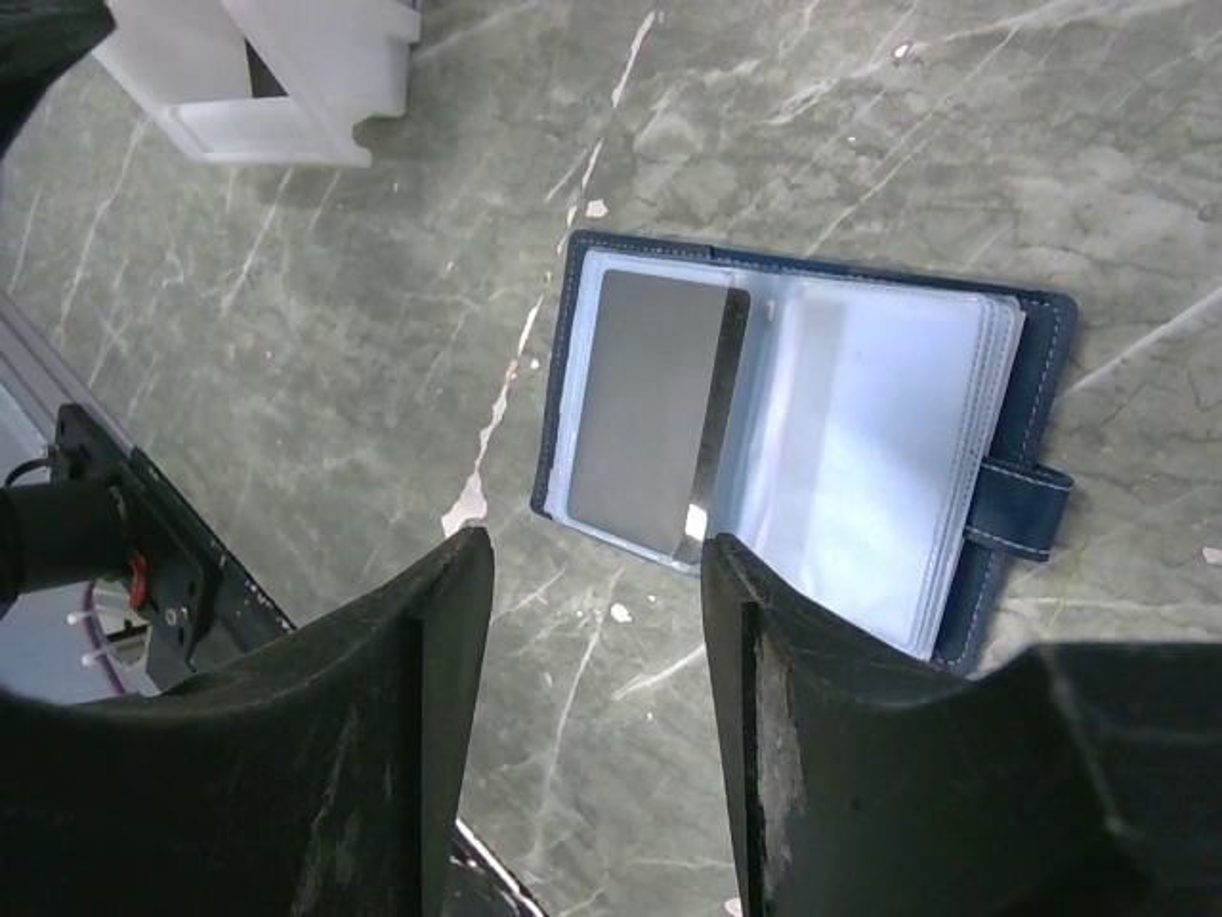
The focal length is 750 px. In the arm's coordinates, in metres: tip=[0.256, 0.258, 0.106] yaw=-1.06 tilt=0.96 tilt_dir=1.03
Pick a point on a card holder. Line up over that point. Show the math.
Card holder: at (711, 354)
Going straight down, the gripper lands at: (780, 490)
Gap right in the image: about -0.022 m
Gap up in the image: about 0.040 m
Image right, in the arm's axes = (cos(yaw), sin(yaw)) = (cos(-1.06), sin(-1.06)) = (0.489, -0.872)
Image up, in the arm's axes = (-sin(yaw), cos(yaw)) = (0.872, 0.489)
Move = gap right * image right + gap up * image up = -0.022 * (0.489, -0.872) + 0.040 * (0.872, 0.489) = (0.024, 0.039) m
Target = tip + move = (0.256, 0.258) + (0.024, 0.039) = (0.280, 0.297) m
Length of the move = sqrt(0.024^2 + 0.039^2) = 0.046 m
Lined up already (within 0.02 m)? 0.046 >= 0.02, so no
